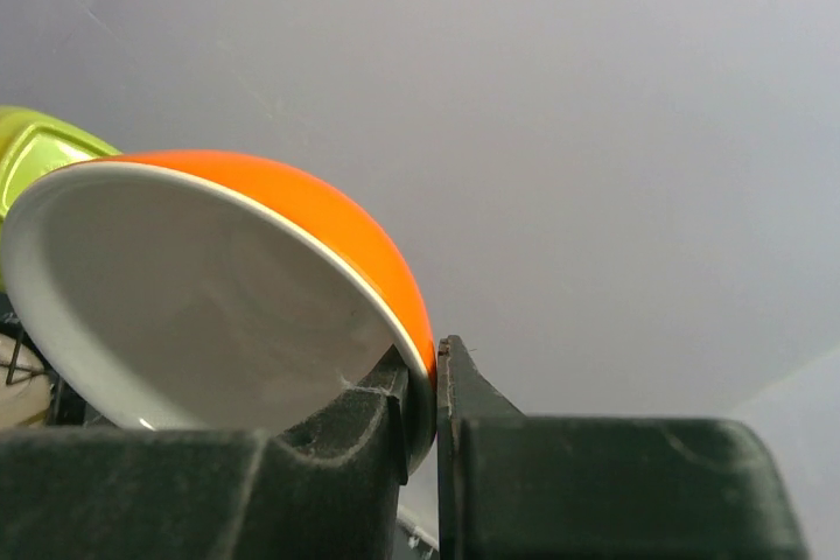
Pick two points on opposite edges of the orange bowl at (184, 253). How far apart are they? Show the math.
Physical span ≈ 10.8 cm
Opposite edges: (1, 264), (429, 325)
Apparent span = √((429 − 1)² + (325 − 264)²) = 432 px
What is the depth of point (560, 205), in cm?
54.9
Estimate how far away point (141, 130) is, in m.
0.494
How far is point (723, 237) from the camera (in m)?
0.566
